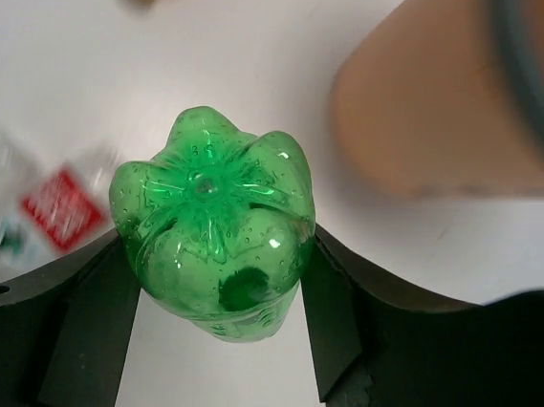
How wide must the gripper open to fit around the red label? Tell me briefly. 4.5 cm or so.
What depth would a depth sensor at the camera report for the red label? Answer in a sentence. It's 30.5 cm away.
